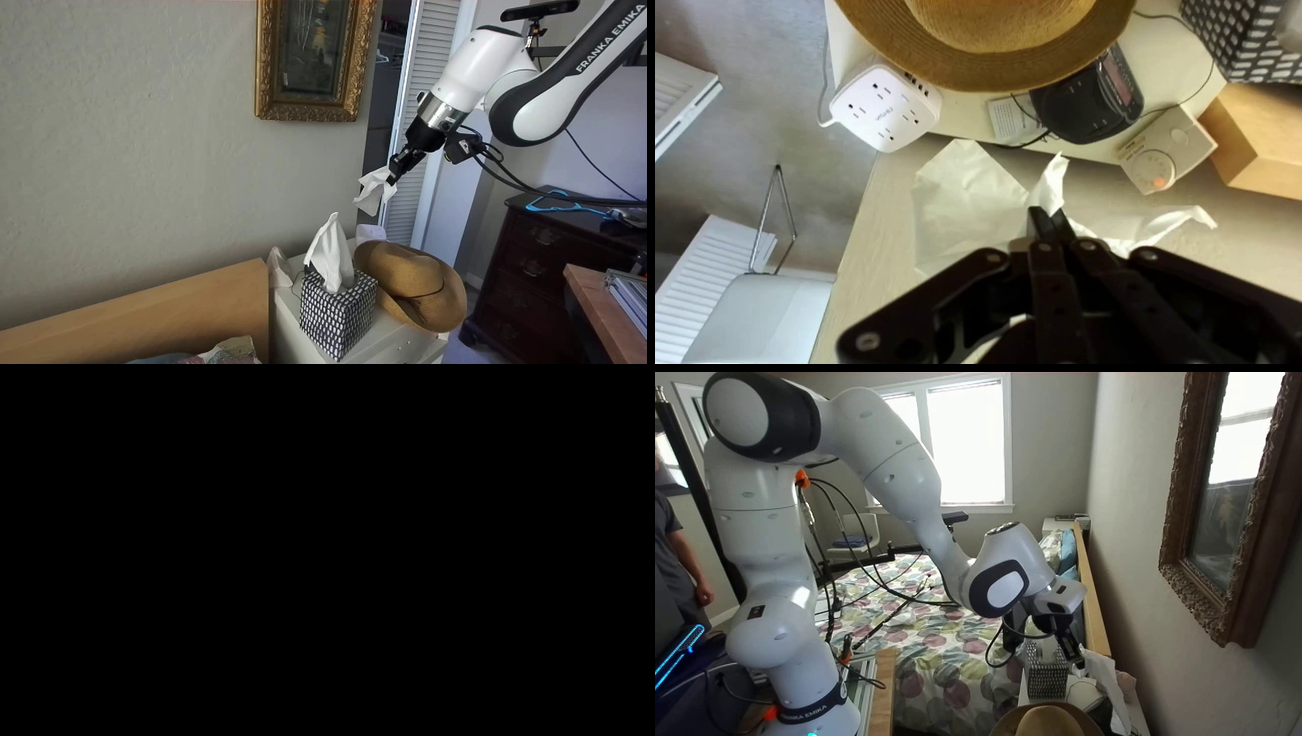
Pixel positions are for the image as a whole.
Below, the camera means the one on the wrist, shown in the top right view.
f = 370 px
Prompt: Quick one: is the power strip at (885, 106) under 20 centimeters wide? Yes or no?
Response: yes

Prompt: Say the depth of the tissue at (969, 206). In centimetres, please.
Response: 17.5 centimeters

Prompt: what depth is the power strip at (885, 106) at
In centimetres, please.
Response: 42.6 centimeters

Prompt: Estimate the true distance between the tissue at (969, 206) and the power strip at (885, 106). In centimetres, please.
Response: 29.0 centimeters

